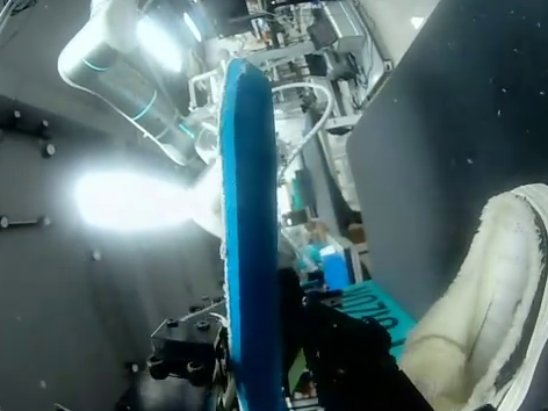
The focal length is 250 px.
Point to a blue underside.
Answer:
(250, 275)

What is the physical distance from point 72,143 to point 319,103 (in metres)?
3.186

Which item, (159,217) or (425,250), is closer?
(425,250)

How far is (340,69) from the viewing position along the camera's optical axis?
190.8 cm

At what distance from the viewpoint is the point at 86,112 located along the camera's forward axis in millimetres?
2312

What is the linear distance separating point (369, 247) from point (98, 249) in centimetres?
288.3

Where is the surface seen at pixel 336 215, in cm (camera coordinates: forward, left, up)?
(123.8, -32.0, -5.0)

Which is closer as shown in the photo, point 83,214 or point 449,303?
point 449,303

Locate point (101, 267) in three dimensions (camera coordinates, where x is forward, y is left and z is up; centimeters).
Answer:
(227.6, 200.7, -70.6)

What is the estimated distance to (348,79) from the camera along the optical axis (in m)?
2.042

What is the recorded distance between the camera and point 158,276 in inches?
132.17

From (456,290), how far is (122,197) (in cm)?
301.3

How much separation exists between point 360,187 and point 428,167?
34.4 centimetres

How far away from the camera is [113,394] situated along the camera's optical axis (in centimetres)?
166.7

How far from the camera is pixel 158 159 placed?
396.9 cm

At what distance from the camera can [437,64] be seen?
167mm

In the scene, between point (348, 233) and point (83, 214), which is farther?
point (83, 214)

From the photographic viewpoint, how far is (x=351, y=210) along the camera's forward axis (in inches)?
48.05
